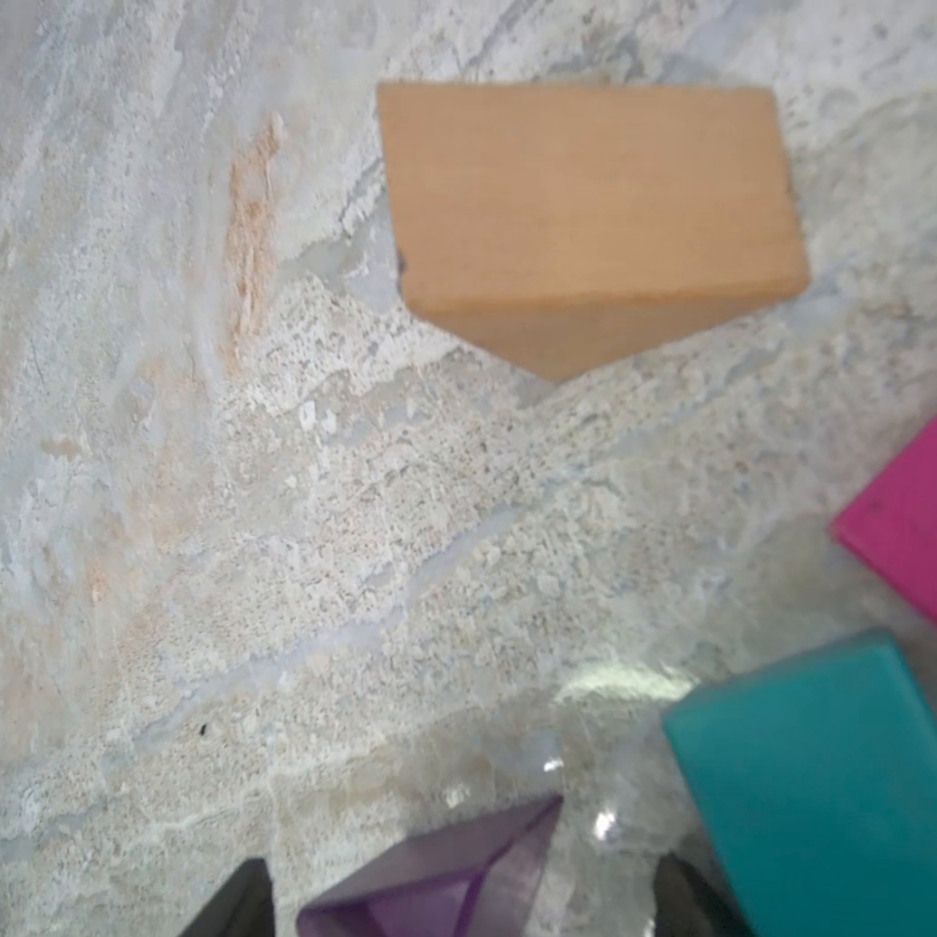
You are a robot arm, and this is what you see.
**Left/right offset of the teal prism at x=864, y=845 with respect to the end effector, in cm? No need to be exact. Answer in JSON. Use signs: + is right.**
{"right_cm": 5}

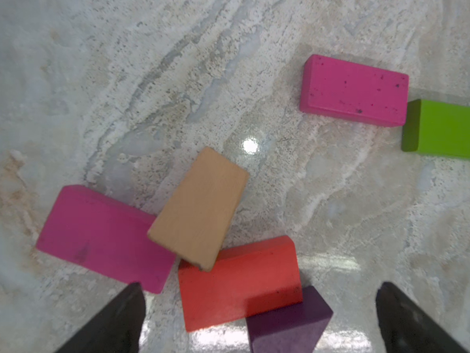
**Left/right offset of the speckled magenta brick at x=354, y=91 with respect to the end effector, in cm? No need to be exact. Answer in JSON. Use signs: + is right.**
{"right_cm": 5}

